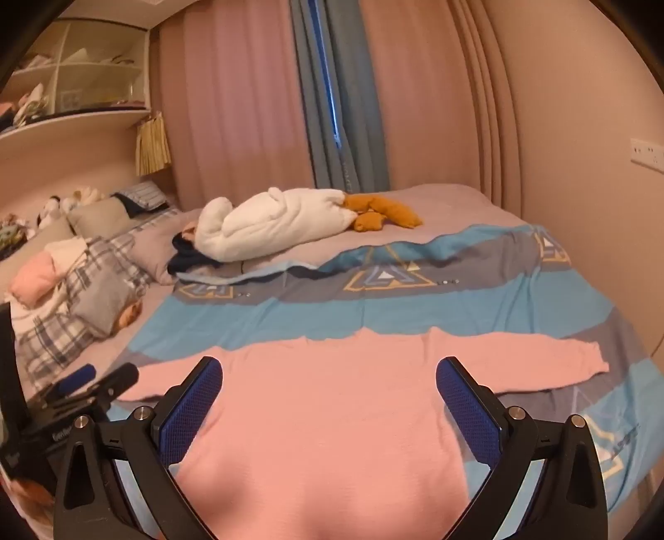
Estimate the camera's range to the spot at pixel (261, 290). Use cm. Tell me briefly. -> The depth of the spot at pixel (261, 290) is 73.5 cm.
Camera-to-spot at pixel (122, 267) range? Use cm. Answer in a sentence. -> The camera sees the spot at pixel (122, 267) at a depth of 82.5 cm.
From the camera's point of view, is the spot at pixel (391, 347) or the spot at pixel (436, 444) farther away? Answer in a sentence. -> In terms of distance to the camera, between the spot at pixel (436, 444) and the spot at pixel (391, 347) the larger belongs to the spot at pixel (391, 347).
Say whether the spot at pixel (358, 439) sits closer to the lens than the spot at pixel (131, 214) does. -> yes
